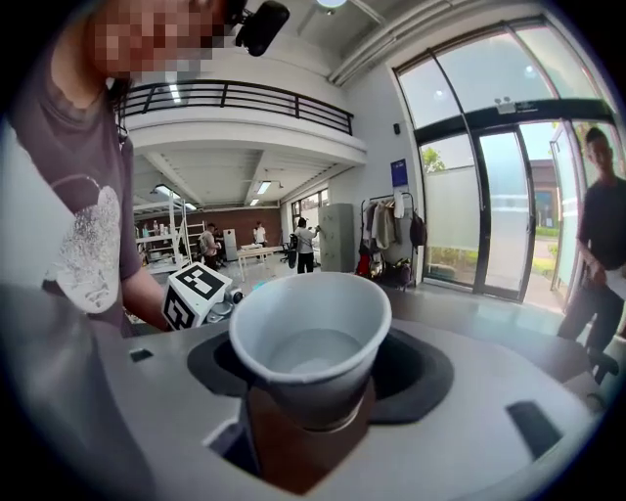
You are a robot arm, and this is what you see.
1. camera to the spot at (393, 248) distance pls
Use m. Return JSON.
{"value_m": 2.36}
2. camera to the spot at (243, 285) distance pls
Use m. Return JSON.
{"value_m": 3.31}
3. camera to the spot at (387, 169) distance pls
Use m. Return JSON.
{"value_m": 2.31}
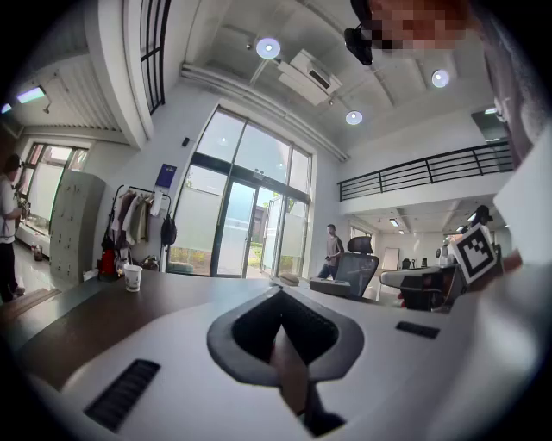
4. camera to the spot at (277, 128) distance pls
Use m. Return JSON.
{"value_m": 3.44}
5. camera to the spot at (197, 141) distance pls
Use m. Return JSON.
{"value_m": 2.26}
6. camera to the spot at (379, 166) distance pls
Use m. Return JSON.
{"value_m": 3.34}
